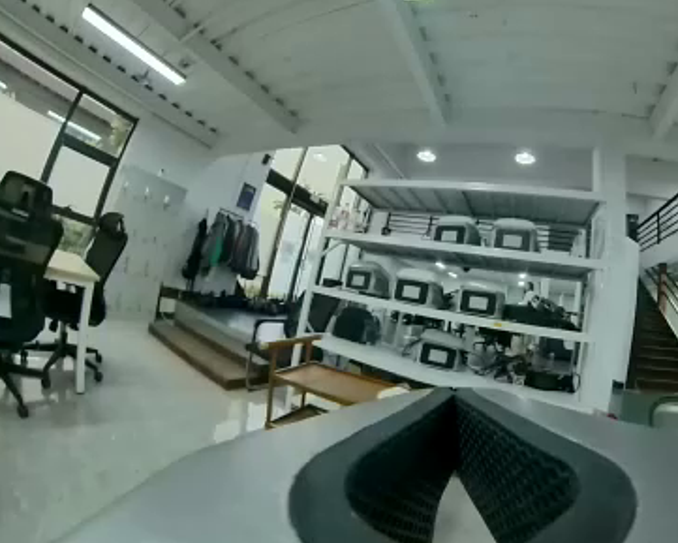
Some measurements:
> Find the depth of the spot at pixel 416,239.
1.76 m.
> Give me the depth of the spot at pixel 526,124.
1.87 m.
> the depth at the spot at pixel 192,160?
4.28 m.
